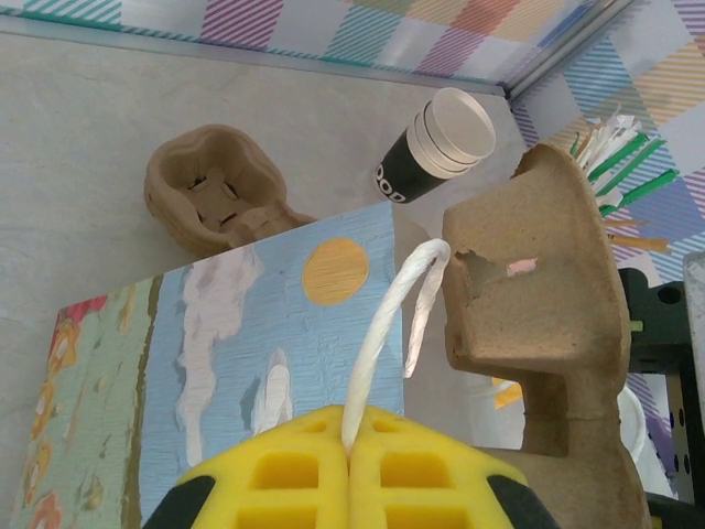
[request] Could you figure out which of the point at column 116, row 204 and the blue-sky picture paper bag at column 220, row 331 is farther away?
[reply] The point at column 116, row 204 is deeper.
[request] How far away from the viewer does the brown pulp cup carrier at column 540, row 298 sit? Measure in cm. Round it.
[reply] Estimated at 15 cm.
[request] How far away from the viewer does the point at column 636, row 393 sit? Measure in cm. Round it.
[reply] I'd say 73 cm.
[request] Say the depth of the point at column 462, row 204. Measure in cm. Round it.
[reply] Roughly 17 cm from the viewpoint.
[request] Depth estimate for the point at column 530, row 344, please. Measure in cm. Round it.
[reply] About 15 cm from the camera.
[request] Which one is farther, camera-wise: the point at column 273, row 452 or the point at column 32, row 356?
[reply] That's the point at column 32, row 356.
